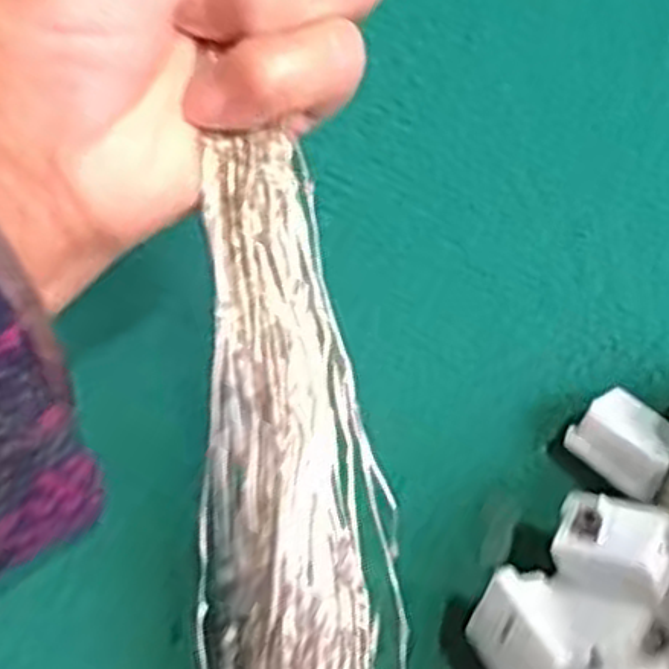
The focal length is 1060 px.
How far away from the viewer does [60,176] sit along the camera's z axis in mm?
228

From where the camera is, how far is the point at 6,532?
24.9 cm

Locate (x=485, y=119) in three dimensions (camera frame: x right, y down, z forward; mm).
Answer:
(47, -67, 322)

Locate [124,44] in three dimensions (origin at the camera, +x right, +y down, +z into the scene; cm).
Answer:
(-4.2, -5.9, 22.2)

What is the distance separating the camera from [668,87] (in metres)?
0.32

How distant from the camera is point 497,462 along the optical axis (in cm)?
28.1

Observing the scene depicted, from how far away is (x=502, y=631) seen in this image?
235mm

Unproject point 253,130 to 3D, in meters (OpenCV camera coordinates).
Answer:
(-0.017, -0.045, 0.235)

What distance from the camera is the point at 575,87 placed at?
324 millimetres

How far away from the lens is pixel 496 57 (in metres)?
0.33

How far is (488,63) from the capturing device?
0.33 m

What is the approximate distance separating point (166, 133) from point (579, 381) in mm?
128

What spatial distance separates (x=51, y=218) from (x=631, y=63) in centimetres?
18.9

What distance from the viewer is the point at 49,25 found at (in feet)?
0.70
